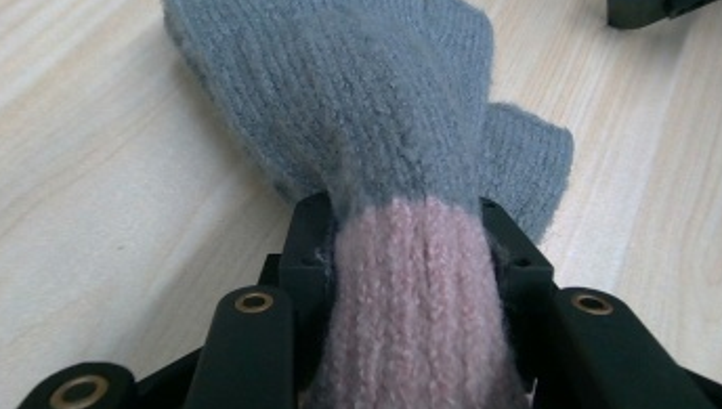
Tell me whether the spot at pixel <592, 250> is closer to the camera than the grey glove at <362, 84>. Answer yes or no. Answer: No
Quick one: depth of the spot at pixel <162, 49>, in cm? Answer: 14.0 cm
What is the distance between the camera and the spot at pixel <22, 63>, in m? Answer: 0.128 m
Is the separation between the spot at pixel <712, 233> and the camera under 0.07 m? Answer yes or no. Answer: No
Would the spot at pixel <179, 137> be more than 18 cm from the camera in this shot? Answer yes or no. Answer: No
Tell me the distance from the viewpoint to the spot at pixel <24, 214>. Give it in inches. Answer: 4.6 in
